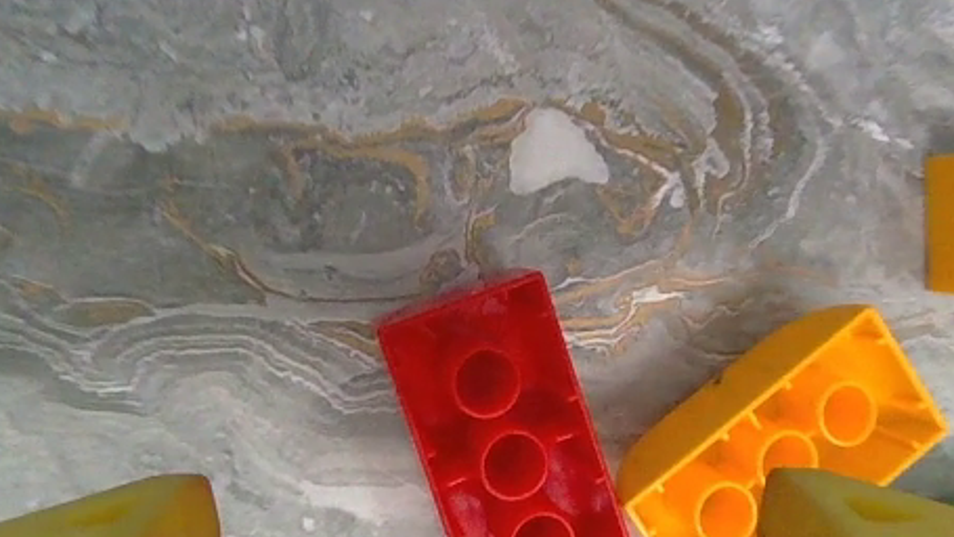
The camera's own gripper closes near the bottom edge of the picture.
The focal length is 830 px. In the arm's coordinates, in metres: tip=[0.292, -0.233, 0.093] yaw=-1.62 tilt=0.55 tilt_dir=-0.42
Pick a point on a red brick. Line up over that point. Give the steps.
Red brick: pixel (512, 456)
Spot straight below the gripper: (417, 424)
Error right in the picture ≈ 0.018 m
Error up in the picture ≈ -0.007 m
Picture right, in the arm's axes = (cos(yaw), sin(yaw)) = (cos(-1.62), sin(-1.62)) = (-0.049, -0.999)
Picture up, in the arm's axes = (-sin(yaw), cos(yaw)) = (0.999, -0.049)
Move = error right × picture right + error up × picture up = 0.018 × (-0.049, -0.999) + (-0.007) × (0.999, -0.049) = (-0.008, -0.018) m
Goal = tip + move = (0.292, -0.233) + (-0.008, -0.018) = (0.284, -0.251) m
Distance to move = √((-0.008)² + (-0.018)²) = 0.01970 m
Lined up to begin with (within 0.02 m)? 0.01970 < 0.02, so yes
